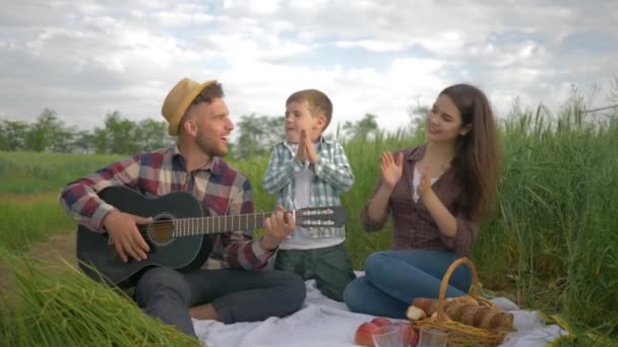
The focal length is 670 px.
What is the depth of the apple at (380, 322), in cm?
330.3
